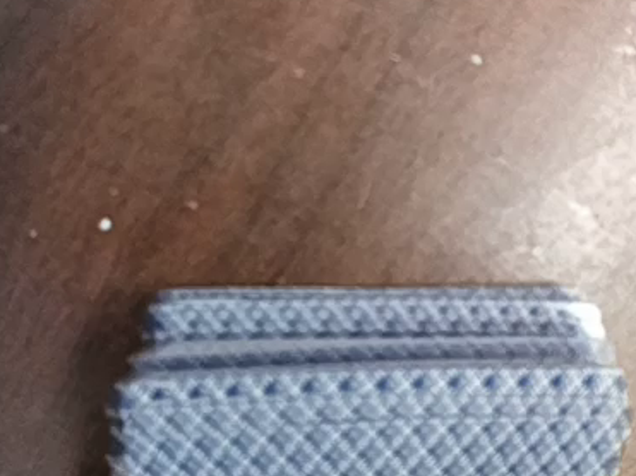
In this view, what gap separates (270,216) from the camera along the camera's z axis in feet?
0.248

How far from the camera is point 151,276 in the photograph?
7.8 centimetres

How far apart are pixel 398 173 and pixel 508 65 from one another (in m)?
0.021

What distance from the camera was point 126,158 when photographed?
0.073m

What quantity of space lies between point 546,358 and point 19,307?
0.074 m

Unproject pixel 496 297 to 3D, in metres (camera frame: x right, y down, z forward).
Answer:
(0.025, 0.008, 0.077)

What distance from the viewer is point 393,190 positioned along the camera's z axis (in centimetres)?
7.5

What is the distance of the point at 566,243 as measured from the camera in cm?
7.7

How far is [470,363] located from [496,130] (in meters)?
0.030

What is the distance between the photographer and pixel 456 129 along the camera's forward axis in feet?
0.239

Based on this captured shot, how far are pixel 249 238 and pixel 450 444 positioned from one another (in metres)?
0.037

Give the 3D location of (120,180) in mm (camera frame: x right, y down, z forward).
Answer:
(-26, -8, 74)

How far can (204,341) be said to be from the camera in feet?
0.235

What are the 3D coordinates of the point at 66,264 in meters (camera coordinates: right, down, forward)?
(-0.036, 0.004, 0.077)

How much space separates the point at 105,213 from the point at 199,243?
0.54 inches

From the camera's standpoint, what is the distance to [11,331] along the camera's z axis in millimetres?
80

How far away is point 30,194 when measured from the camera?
7.4 cm
